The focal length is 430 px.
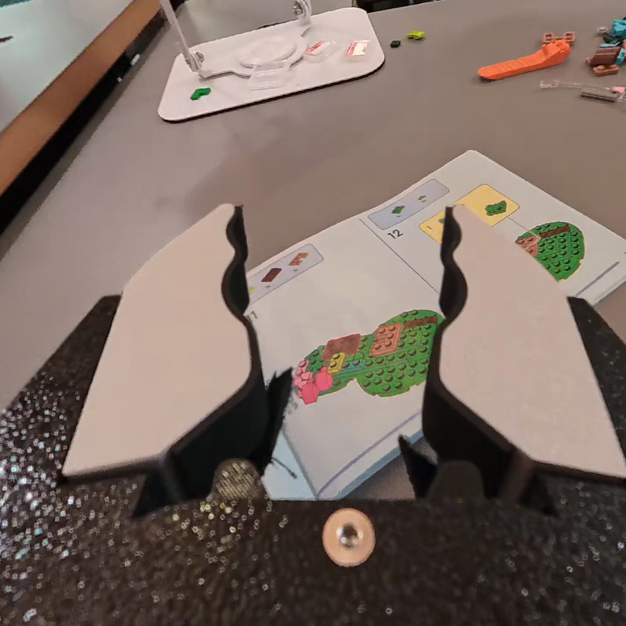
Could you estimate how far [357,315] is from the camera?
22.5 cm

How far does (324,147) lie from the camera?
0.317 m

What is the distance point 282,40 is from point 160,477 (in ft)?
1.552

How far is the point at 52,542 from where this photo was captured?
0.061 meters

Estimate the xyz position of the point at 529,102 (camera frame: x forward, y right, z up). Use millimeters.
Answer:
(287, 162, 158)

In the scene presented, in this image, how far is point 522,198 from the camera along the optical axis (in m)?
0.242

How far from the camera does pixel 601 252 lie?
0.693 feet

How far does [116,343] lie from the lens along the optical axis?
8.4 cm

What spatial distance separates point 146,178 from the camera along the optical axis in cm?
35.1

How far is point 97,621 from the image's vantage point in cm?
5.1

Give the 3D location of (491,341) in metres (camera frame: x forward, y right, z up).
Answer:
(0.080, 0.034, -0.004)

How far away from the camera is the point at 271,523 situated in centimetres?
5.6

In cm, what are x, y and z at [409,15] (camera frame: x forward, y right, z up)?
(40.8, 10.5, 32.4)

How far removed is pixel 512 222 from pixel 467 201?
31 millimetres

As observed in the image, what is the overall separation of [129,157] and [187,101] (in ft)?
0.277
